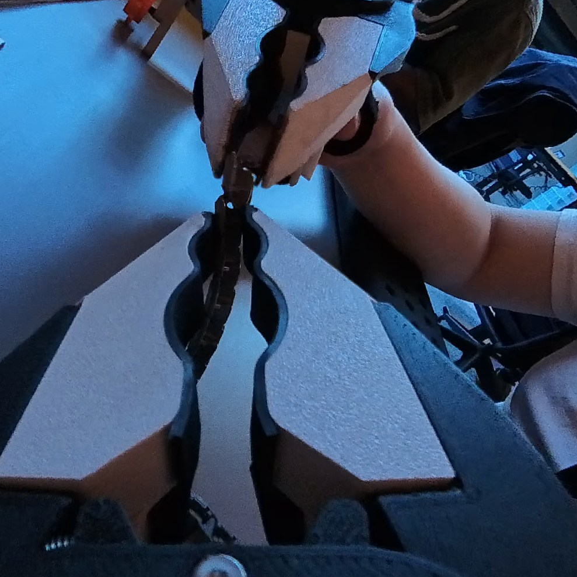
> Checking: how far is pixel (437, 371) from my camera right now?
approx. 8.5 centimetres
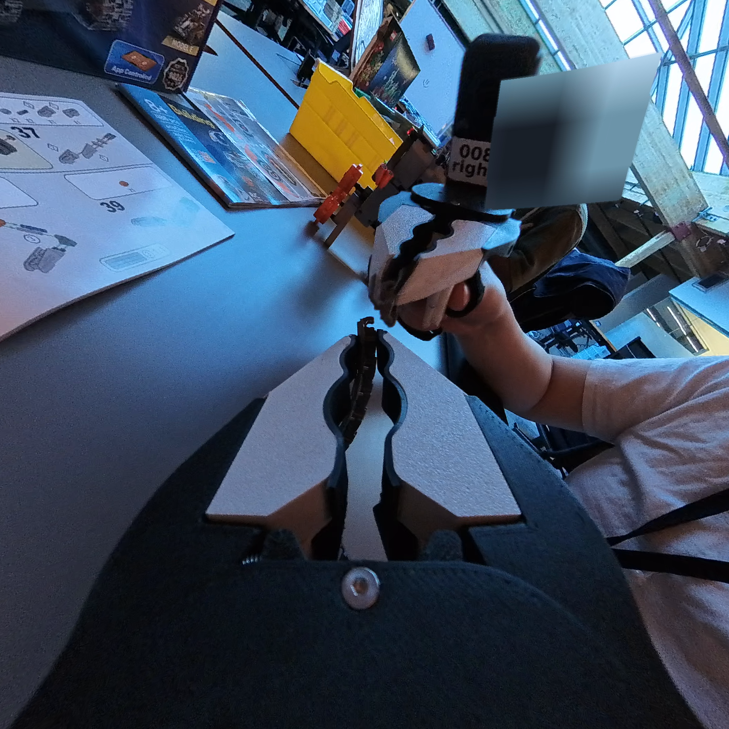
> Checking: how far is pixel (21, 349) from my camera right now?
approx. 12.5 centimetres
